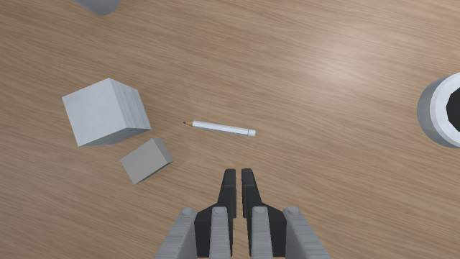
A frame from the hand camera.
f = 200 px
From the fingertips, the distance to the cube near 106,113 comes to 167 millimetres.
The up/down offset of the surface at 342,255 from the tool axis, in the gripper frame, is 142 millimetres down.
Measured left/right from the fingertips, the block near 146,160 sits 111 millimetres left.
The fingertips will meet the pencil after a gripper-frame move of 20 millimetres left, 11 millimetres up and 119 millimetres forward.
